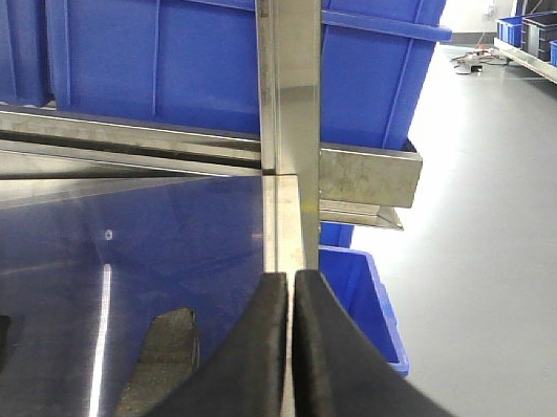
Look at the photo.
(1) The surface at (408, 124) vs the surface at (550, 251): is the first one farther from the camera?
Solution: no
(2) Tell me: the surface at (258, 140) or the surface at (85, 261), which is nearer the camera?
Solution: the surface at (85, 261)
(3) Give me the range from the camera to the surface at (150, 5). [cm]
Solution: 57.0 cm
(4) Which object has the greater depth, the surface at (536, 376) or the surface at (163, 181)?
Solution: the surface at (536, 376)
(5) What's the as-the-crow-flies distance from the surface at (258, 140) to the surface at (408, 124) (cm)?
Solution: 19.8 cm
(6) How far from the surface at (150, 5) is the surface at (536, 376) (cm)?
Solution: 144.0 cm
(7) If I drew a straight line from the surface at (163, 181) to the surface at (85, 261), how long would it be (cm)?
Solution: 15.4 cm
